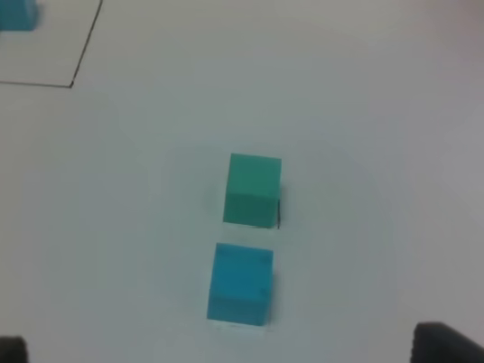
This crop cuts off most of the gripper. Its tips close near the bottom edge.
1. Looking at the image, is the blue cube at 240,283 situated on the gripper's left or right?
right
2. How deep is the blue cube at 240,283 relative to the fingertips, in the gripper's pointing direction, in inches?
roughly 8.6 in
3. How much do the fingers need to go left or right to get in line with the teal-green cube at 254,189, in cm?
4.1 cm to the right
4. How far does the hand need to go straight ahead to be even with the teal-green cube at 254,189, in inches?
roughly 11.0 in
